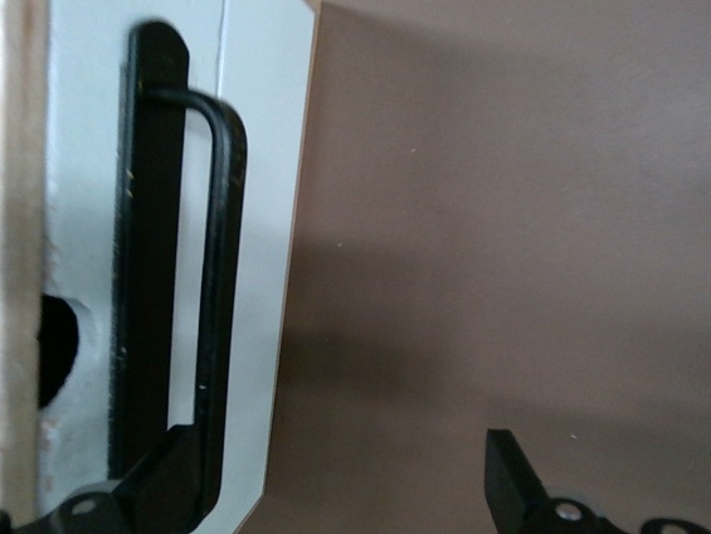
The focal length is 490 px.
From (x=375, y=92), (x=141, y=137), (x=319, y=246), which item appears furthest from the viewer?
(x=319, y=246)

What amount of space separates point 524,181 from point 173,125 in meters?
0.205

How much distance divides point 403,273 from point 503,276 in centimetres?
6.4

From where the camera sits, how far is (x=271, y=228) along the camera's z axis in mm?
294

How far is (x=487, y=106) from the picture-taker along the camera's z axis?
29.4 cm

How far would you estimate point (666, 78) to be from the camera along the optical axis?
268 mm

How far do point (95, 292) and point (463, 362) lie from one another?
22.6 centimetres

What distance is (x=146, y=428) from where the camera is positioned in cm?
18.7

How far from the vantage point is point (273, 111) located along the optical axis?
271 millimetres

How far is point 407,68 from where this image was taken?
0.304 m

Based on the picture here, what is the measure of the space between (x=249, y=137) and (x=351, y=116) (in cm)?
9.1

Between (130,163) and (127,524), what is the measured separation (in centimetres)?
10.9

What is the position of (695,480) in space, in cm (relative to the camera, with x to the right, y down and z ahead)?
(20.9, 13.2, 28.9)

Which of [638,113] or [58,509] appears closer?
[58,509]

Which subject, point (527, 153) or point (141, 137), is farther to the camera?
point (527, 153)

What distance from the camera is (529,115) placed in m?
0.289

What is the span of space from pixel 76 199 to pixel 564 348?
27.2 centimetres

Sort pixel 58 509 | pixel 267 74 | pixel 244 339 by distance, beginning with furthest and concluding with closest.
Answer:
1. pixel 244 339
2. pixel 267 74
3. pixel 58 509

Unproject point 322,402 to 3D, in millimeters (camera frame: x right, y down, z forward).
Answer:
(-23, 96, 345)

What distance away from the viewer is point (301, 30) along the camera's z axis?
289 mm

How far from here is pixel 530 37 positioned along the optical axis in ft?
0.931

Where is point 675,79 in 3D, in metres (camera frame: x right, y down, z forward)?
(0.180, -0.106, 0.267)

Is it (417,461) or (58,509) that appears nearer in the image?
(58,509)
